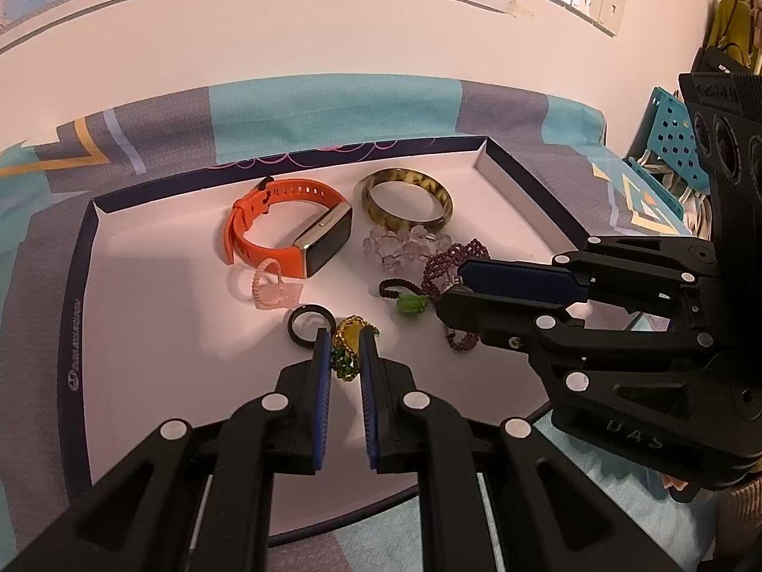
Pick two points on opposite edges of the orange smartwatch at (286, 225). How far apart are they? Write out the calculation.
Real span ≈ 6.6 cm
Edges: (230, 213), (347, 238)
Span in pixels = √((347 - 230)² + (238 - 213)²) = 120 px
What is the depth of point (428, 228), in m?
0.20
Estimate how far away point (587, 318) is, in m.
0.17
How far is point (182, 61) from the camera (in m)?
0.21
